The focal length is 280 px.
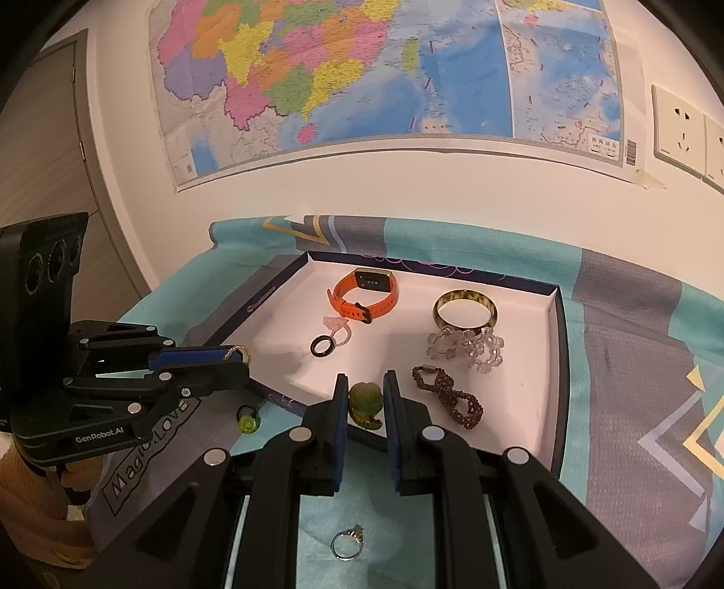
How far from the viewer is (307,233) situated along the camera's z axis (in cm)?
42.7

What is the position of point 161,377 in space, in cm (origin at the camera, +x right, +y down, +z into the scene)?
(-10.2, 3.2, 11.0)

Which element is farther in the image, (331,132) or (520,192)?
(331,132)

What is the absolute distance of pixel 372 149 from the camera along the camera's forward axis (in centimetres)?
31.5

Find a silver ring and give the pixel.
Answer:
(348, 545)

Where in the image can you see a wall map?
(362,68)

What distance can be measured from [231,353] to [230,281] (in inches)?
10.84

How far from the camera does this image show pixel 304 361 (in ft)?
0.794

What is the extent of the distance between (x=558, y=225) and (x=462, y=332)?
7.43 inches

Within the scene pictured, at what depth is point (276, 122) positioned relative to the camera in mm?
342

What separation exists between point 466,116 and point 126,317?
601 millimetres

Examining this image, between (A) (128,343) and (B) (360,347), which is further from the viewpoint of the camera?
(B) (360,347)

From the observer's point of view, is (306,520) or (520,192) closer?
(306,520)

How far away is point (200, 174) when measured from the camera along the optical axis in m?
0.501

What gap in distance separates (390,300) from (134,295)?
1.462 m

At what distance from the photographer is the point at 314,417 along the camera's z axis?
3.63 inches

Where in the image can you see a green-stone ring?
(248, 420)

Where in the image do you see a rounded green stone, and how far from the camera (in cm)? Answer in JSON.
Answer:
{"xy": [366, 399], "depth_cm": 11.8}

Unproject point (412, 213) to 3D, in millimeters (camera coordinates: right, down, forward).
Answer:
(63, -131, 344)

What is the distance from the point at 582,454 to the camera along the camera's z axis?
12.9 cm

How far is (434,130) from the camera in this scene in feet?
0.859
